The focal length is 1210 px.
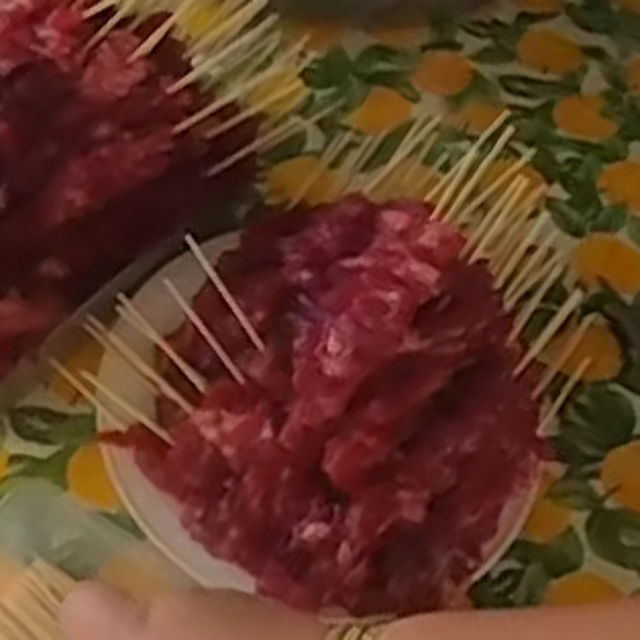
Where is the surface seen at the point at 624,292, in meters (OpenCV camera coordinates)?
(0.198, -0.020, 0.820)

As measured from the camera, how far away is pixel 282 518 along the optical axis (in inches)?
25.13

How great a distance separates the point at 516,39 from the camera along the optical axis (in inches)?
37.11

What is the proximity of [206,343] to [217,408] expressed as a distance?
0.153ft

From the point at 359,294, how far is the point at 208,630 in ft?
0.760

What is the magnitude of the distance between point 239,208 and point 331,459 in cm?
23.8

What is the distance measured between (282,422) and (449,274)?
0.118 meters

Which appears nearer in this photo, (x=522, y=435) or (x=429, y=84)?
(x=522, y=435)

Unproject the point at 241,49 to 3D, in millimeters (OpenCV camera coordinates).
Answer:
(-57, -200, 881)

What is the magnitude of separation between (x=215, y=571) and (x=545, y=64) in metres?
0.490

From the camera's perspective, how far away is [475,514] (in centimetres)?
67.3

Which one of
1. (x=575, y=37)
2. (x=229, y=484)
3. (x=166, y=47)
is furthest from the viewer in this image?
(x=575, y=37)

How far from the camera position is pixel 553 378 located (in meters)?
0.761

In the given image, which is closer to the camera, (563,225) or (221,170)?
(221,170)

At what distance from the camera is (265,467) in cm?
63.9

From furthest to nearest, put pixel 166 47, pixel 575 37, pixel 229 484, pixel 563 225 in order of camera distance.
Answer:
1. pixel 575 37
2. pixel 563 225
3. pixel 166 47
4. pixel 229 484

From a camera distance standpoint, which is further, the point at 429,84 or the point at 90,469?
the point at 429,84

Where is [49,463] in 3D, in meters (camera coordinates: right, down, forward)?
(-0.155, 0.082, 0.694)

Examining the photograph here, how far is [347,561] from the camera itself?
62.5 centimetres

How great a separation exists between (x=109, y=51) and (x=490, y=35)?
1.196 feet

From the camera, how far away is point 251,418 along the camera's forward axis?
64.3cm

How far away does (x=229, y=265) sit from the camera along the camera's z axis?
70.9cm

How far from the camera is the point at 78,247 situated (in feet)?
2.245
